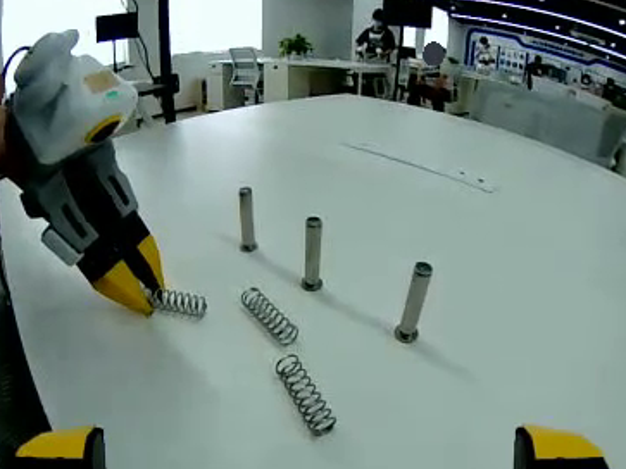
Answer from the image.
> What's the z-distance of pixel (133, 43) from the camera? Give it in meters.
Estimated at 3.594 m.
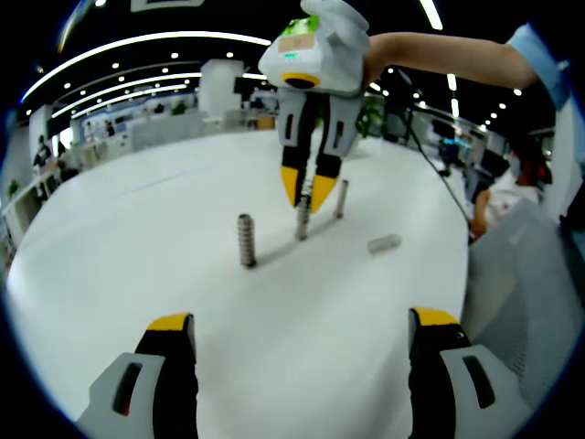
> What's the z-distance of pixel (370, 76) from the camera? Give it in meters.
Estimated at 0.140 m.
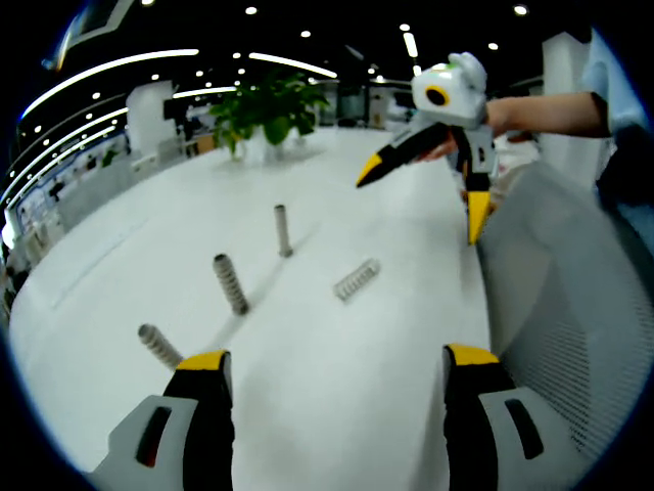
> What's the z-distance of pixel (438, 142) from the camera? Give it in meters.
Estimated at 0.221 m.
